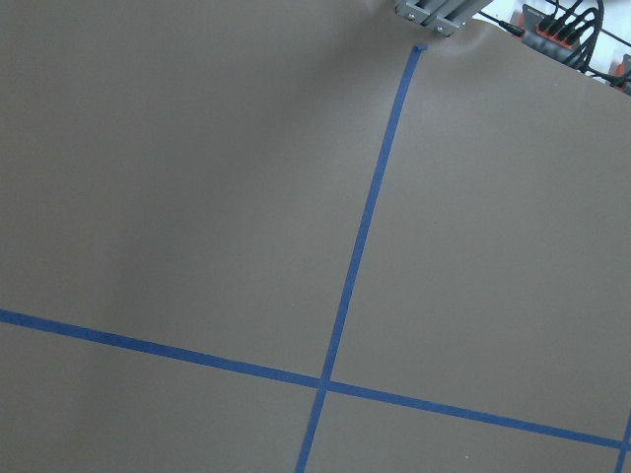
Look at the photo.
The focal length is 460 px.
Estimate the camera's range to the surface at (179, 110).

I'd say 40.6 centimetres.

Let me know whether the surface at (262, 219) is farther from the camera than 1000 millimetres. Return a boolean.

False

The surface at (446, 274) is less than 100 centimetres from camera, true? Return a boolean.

True

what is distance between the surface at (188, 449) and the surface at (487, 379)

Roughly 31.4 centimetres in a straight line.

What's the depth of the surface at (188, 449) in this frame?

About 41.5 centimetres.

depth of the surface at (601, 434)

Maybe 53.7 centimetres.

